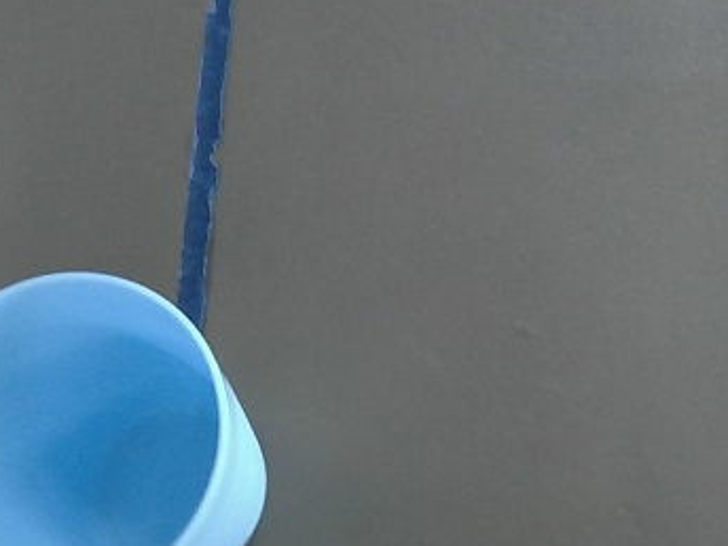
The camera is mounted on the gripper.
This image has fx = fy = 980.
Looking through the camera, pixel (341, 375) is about 30.4 cm away.
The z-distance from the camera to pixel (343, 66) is 34.2 cm.
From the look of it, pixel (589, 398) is 29.1 cm from the camera.
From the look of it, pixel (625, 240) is 30.7 cm from the camera.
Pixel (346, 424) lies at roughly 29.9 cm from the camera.
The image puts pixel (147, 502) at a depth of 29.5 cm.
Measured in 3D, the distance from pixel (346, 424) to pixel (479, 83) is 12.3 cm.
